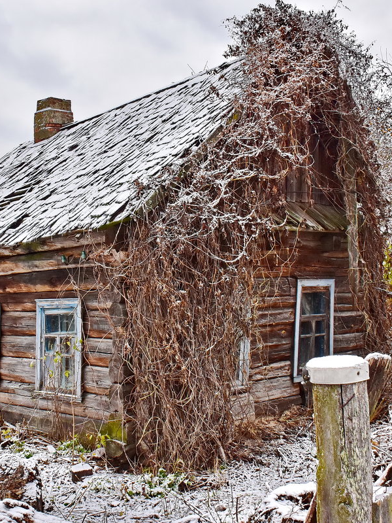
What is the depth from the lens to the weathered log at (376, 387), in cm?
270.9
